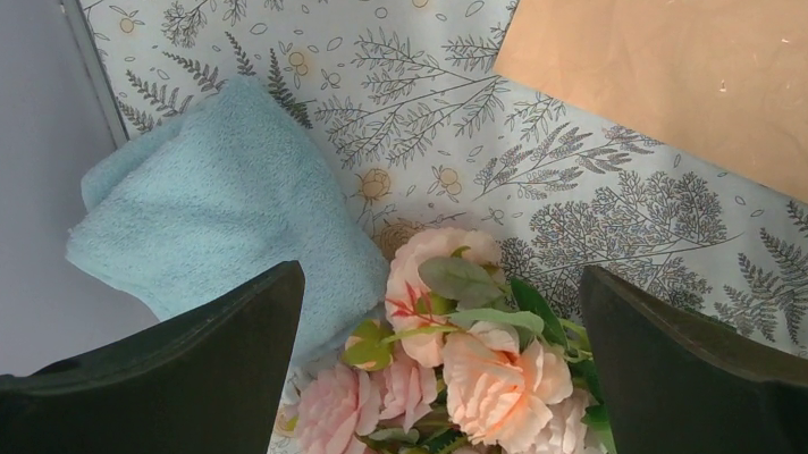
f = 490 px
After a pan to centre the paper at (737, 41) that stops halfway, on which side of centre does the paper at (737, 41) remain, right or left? right
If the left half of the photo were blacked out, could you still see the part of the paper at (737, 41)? yes
